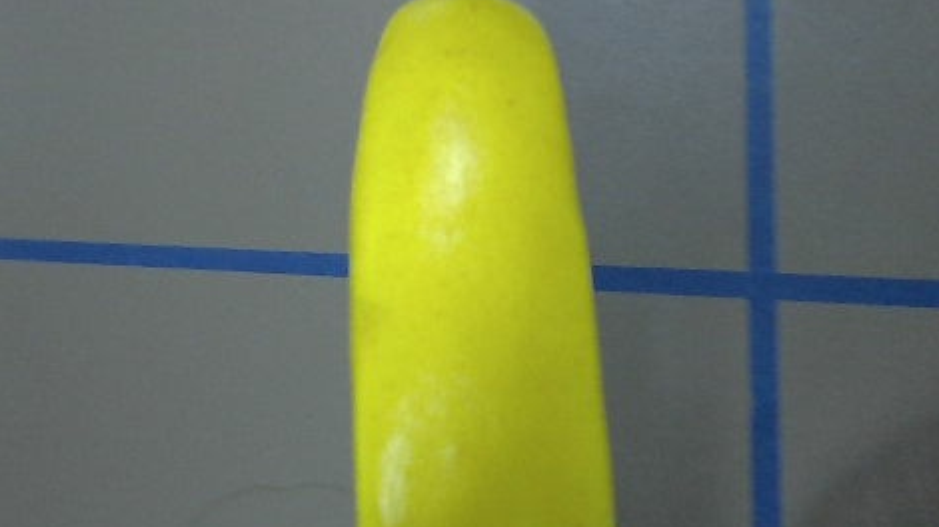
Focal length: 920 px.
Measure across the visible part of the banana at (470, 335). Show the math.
Actual size ≈ 3.6 cm
Endpoints: (353, 339), (597, 332)
Size in pixels = √((597 - 353)² + (339 - 332)²) = 244 px
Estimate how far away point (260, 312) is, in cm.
40.6
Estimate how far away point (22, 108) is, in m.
0.462
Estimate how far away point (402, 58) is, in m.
0.152
